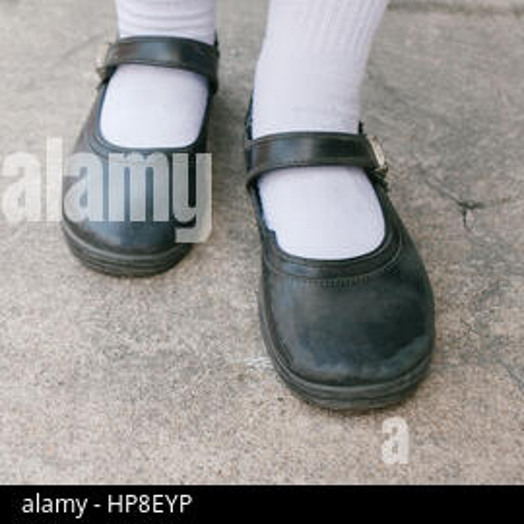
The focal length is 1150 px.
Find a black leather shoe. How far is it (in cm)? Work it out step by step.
Location: (340, 297)
Edges: (301, 134), (371, 406)
Apparent span = sqrt((371 - 301)**2 + (406 - 134)**2) = 281 px
Real span ~ 14.0 cm
Distance from the camera = focal length * real span / apparent span = 1150 * 14.0 / 281 = 57.3 cm
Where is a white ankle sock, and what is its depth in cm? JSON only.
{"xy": [319, 98], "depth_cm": 61.6}
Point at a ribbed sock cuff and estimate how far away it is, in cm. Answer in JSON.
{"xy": [327, 2], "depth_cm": 59.3}
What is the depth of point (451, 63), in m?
0.808
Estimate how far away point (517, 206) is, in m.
0.680
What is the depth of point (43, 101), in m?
0.788
